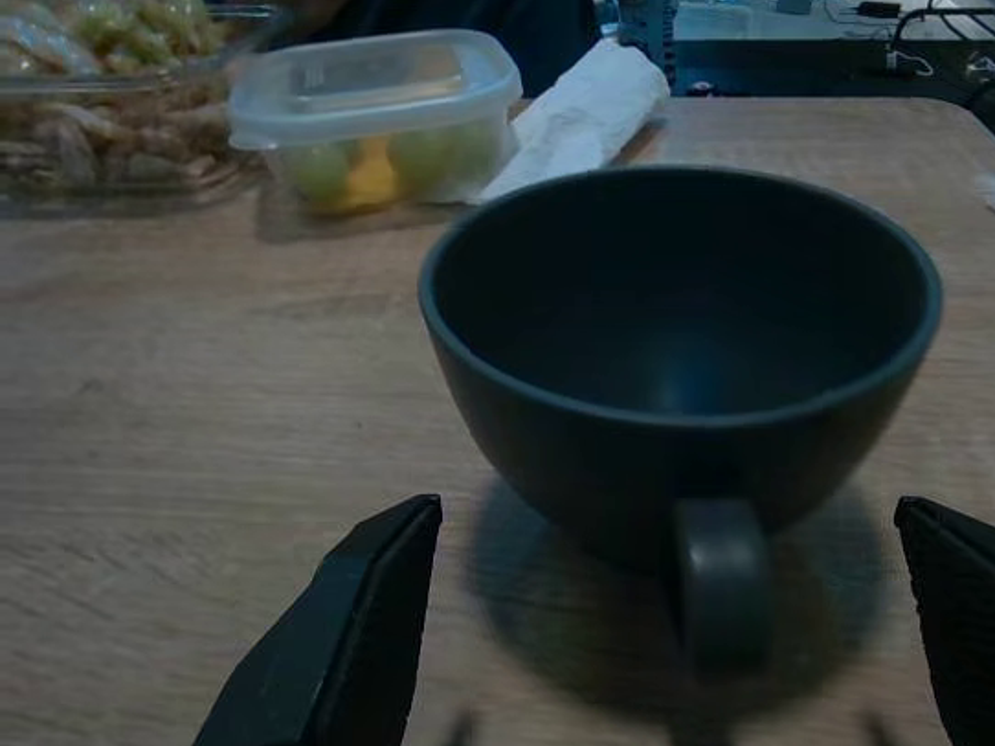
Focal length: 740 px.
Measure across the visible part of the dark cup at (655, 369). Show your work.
Physical span ≈ 9.2 cm
Edges: (433, 248), (849, 475)
Span in pixels = √((849 - 433)² + (475 - 248)²) = 474 px
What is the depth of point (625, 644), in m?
0.159
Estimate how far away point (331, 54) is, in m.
0.361
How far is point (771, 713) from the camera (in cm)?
14.7
